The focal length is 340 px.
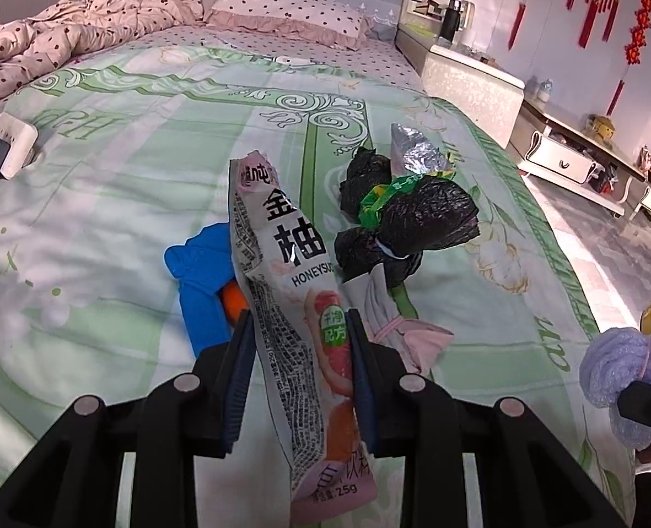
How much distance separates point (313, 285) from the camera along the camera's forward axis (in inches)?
4.27

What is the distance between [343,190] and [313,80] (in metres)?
0.42

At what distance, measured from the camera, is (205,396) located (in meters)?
0.08

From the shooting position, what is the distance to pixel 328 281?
0.359ft

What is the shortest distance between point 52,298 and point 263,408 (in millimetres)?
185

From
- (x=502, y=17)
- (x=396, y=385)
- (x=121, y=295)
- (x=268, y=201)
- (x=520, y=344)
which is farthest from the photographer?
(x=502, y=17)

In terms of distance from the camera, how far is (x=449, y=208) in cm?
24.1

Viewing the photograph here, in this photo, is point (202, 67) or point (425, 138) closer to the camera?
point (425, 138)

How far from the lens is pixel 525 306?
11.52 inches

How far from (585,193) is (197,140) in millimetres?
2547

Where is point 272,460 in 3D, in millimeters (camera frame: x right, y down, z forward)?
(-28, 111, 166)

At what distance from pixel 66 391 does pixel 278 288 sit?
17.5 cm

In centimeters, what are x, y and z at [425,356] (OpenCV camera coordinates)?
(6.5, 6.0, 20.7)

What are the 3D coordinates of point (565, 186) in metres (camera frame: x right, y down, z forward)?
(1.654, -0.478, 1.840)

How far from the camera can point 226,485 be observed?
0.15 meters

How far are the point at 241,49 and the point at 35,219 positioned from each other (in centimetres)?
94.6

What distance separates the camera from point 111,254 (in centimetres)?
25.3

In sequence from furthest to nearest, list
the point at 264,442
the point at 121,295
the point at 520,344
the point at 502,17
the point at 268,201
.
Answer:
1. the point at 502,17
2. the point at 520,344
3. the point at 121,295
4. the point at 264,442
5. the point at 268,201

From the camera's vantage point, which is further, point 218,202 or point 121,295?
point 218,202

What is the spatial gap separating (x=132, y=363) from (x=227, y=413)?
0.503ft

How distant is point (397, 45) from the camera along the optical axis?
151.8 centimetres

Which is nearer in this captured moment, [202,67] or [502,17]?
[202,67]

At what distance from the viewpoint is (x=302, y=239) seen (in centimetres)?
11.3
